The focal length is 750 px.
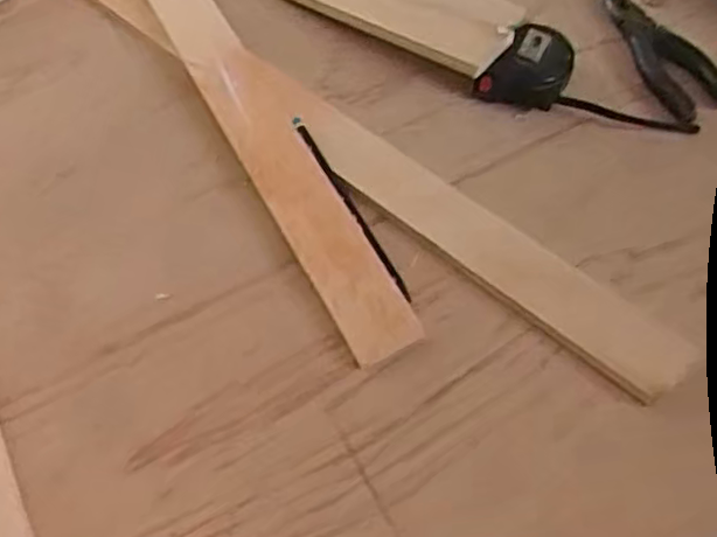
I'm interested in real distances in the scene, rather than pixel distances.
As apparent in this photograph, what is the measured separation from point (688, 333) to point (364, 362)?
8.23 inches

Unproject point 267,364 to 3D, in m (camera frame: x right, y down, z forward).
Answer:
(-0.059, 0.063, 0.492)

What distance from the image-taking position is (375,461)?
0.457 m

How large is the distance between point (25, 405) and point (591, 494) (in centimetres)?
35.6

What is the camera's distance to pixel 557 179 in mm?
554

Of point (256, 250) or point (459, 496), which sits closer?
point (459, 496)

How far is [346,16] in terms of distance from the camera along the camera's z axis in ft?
2.025

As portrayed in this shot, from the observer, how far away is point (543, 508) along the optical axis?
44.2 cm

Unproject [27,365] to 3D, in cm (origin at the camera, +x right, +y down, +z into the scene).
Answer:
(-21.8, 6.4, 49.5)

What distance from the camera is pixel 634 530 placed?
0.433m

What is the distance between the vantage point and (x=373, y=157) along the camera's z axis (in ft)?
1.807

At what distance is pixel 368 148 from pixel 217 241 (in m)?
0.130

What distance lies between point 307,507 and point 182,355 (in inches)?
5.18

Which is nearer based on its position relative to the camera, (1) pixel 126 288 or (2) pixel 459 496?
(2) pixel 459 496

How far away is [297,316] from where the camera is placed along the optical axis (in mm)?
507

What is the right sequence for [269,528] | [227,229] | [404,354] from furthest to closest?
[227,229] → [404,354] → [269,528]

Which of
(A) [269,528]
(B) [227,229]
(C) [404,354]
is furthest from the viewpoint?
(B) [227,229]

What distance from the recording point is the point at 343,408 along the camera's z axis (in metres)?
0.473

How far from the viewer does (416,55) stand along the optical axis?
58.5cm

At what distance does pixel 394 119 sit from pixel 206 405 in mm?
265

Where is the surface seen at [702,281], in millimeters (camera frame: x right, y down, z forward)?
(233, 9, 509)

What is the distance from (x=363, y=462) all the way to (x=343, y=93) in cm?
30.1

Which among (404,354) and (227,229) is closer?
(404,354)
